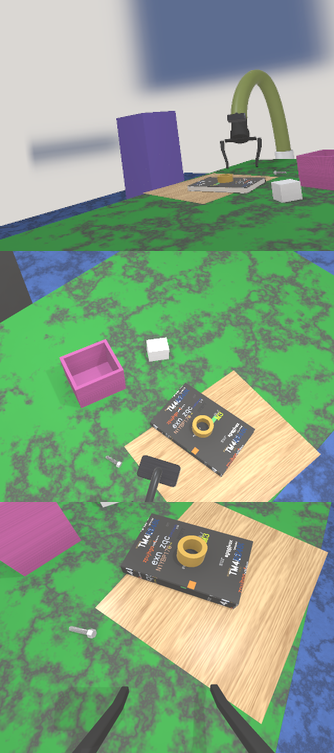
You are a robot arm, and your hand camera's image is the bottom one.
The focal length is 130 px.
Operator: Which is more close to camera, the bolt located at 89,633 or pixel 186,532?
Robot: the bolt located at 89,633
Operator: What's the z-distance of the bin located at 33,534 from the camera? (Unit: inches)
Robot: ~8.2 in
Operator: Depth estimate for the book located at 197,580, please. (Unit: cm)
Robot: ~21.8 cm
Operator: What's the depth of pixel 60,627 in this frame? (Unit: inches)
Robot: ~8.2 in
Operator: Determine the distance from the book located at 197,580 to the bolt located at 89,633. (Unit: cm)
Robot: ~18.8 cm
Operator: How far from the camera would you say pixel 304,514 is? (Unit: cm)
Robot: ~29.4 cm
